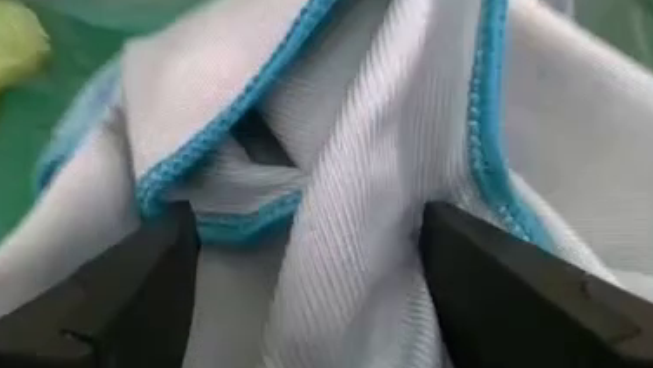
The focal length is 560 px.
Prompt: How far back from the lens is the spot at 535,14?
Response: 13.0 cm

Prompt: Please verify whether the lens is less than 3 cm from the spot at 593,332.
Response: no

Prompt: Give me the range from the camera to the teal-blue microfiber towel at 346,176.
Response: 9.4 cm

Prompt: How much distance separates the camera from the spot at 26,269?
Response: 9.0 cm

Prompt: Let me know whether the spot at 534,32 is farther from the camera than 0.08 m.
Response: yes

